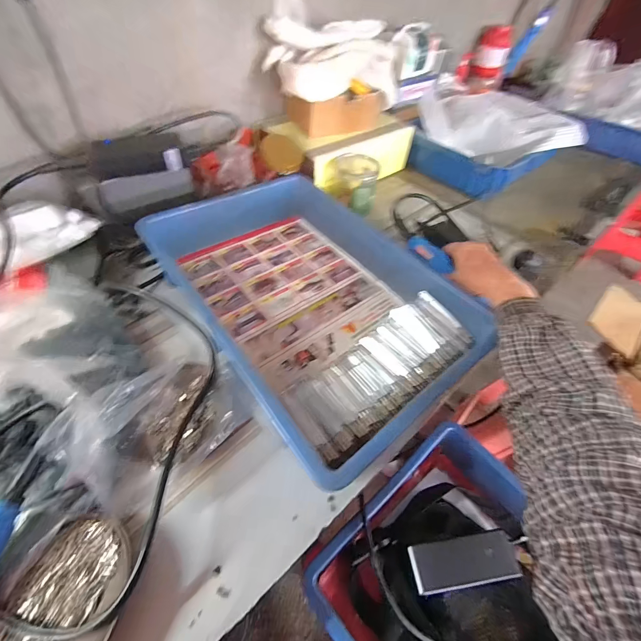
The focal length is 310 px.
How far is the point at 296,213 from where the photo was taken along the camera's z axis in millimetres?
580

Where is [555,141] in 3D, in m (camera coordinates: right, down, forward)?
(0.553, -0.421, 0.730)

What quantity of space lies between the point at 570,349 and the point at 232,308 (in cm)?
39.4

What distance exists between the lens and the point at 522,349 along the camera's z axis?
1.001 ft

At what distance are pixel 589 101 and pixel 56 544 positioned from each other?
156.1 centimetres

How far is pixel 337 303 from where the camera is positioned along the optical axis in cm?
46.8

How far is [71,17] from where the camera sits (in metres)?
0.388

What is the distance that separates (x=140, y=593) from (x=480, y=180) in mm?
807

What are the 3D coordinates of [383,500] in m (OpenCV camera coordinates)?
(0.080, 0.228, 0.394)

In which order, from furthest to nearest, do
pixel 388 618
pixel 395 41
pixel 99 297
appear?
pixel 395 41 > pixel 99 297 > pixel 388 618

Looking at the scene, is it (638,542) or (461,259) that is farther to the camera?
(461,259)

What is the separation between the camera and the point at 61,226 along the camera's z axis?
0.433 m

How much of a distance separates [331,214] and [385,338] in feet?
0.920

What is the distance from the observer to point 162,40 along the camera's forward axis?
0.486 meters

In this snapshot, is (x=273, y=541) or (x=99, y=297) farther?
(x=99, y=297)

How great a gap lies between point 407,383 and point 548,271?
411mm

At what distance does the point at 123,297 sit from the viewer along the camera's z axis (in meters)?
0.448

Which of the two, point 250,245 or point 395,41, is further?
point 395,41

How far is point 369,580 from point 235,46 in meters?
0.868

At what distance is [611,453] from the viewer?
0.228 meters

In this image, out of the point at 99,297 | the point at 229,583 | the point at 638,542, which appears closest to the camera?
the point at 638,542

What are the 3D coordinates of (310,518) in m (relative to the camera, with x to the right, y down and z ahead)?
(-0.010, 0.192, 0.300)

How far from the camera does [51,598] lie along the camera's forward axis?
0.240 meters
